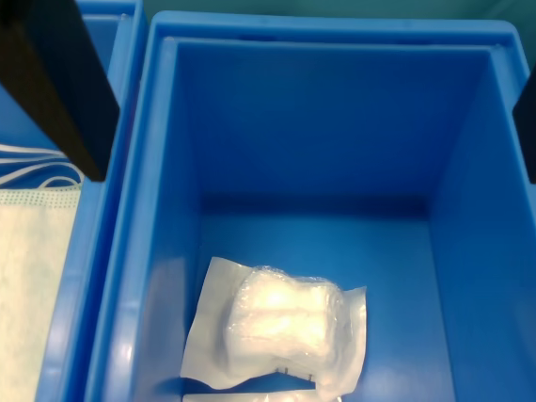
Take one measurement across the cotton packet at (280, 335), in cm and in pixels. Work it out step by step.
Real span ≈ 8.5 cm
Edges: (195, 318), (364, 352)
Span in the image = sqrt((364 - 195)^2 + (352 - 318)^2) = 172 px
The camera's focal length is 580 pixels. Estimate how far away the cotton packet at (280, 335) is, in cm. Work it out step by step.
Depth = focal length * real span / span in the image = 580 * 8.5 / 172 = 28.7 cm
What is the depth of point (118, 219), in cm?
18.8
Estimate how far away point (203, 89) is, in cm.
25.9
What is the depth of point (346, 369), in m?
0.279
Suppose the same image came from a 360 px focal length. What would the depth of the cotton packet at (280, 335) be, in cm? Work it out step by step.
Depth = focal length * real span / span in the image = 360 * 8.5 / 172 = 17.8 cm
